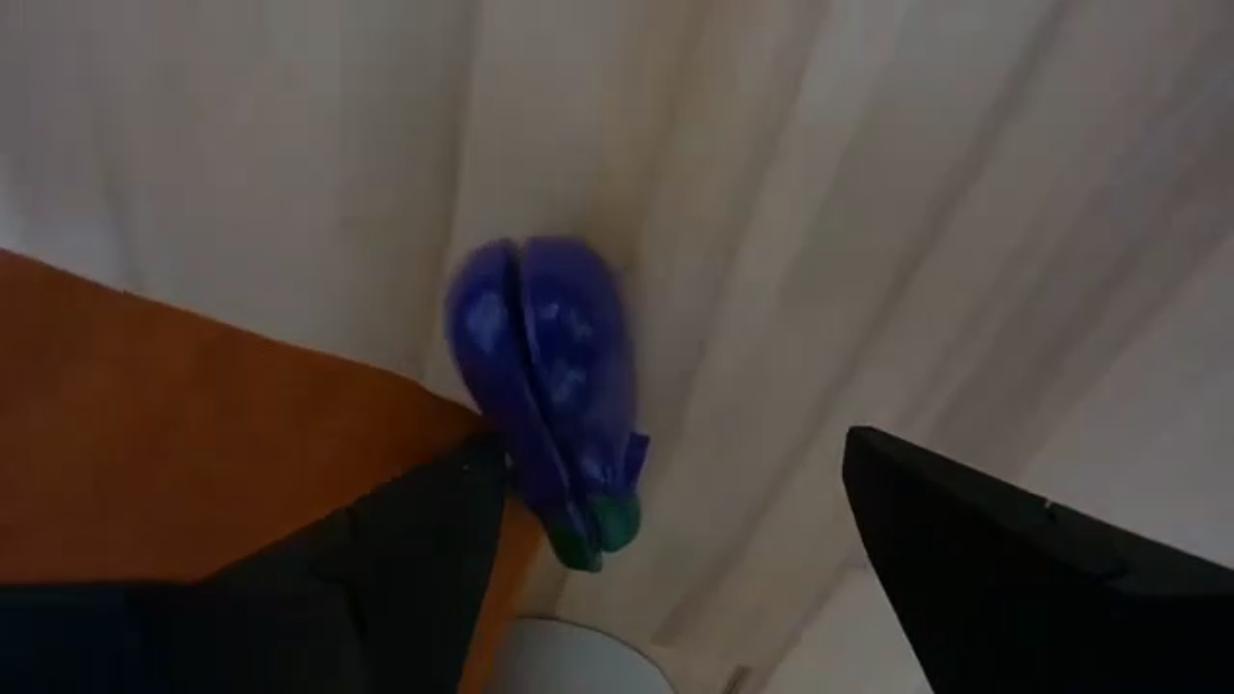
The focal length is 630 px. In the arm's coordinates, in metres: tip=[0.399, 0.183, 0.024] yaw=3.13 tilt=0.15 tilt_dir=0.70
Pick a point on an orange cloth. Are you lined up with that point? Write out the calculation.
Orange cloth: at (174, 434)
Where the gripper would land: (683, 375)
Gap right in the image ≈ -0.076 m
Gap up in the image ≈ 0.013 m, ignoring height (the point only appears below the landing spot because of the viewpoint)
Image right, in the arm's axes = (cos(yaw), sin(yaw)) = (cos(3.13), sin(3.13)) = (-1.000, 0.012)
Image up, in the arm's axes = (-sin(yaw), cos(yaw)) = (-0.012, -1.000)
Move = gap right × image right + gap up × image up = -0.076 × (-1.000, 0.012) + 0.013 × (-0.012, -1.000) = (0.076, -0.014) m
Goal = tip + move = (0.399, 0.183) + (0.076, -0.014) = (0.475, 0.169) m
Distance to move = √(0.076² + (-0.014)²) = 0.077 m
Lined up (within 0.02 m)? 0.077 ≥ 0.02, so no
